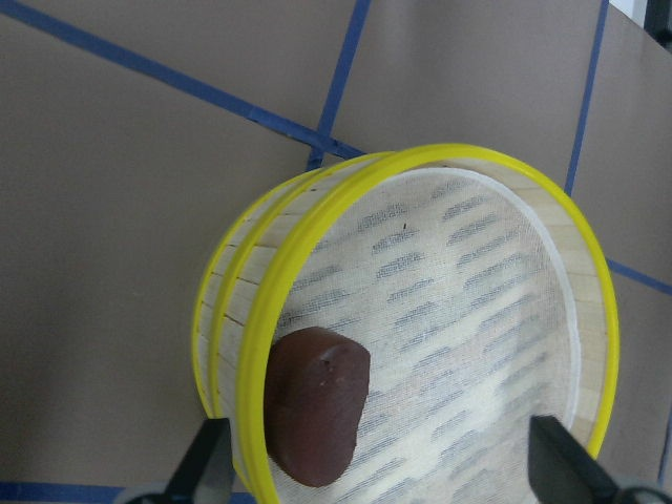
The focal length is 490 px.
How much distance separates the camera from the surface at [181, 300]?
292 mm

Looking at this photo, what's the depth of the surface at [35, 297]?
258 mm

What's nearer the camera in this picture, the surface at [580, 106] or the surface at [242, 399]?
the surface at [242, 399]

